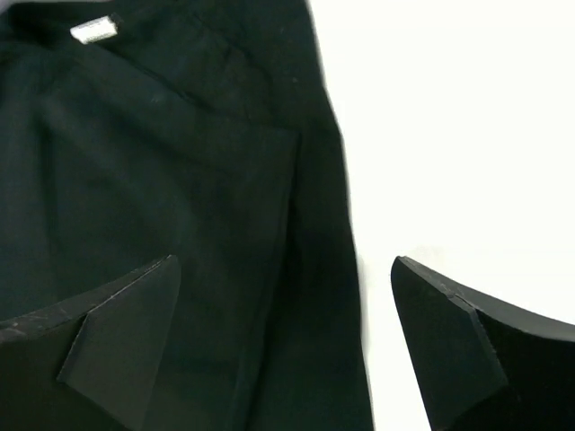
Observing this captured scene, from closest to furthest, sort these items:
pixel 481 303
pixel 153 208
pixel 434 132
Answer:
pixel 481 303 → pixel 434 132 → pixel 153 208

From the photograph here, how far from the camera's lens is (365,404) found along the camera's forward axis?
20.8 centimetres

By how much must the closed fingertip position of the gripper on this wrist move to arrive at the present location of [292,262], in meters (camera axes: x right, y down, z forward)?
(0.007, 0.012, 0.076)

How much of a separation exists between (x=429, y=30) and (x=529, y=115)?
0.259ft

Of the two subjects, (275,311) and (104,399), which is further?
(275,311)

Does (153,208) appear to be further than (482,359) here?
Yes

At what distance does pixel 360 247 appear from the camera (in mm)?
219

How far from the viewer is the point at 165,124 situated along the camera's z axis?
0.842ft

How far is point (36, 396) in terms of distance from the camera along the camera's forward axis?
67 millimetres

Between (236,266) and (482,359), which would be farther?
(236,266)

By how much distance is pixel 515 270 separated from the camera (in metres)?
0.197

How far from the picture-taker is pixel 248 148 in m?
0.239

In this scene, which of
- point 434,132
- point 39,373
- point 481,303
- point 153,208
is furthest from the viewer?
point 153,208

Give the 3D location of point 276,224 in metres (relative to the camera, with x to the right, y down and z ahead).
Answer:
(-0.006, 0.006, 0.228)

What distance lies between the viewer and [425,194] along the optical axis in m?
0.212

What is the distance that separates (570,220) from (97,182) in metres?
0.309

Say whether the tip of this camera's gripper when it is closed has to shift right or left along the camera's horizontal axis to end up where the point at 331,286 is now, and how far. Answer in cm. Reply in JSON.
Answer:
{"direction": "right", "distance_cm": 3.1}

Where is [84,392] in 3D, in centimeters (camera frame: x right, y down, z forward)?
(-4.7, 4.2, 8.2)

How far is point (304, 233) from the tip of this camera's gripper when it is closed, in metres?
0.078

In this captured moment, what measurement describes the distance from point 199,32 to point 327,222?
6.68 inches

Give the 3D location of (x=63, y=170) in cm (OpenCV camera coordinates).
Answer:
(-17.4, -3.5, 27.4)

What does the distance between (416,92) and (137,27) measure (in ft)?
0.704

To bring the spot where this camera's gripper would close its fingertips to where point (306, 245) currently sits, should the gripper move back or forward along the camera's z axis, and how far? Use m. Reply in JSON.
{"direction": "forward", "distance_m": 0.075}

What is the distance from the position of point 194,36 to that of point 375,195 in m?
0.176

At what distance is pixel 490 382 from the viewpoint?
7.4 centimetres

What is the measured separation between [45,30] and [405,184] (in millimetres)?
307

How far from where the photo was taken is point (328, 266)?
8.69 inches
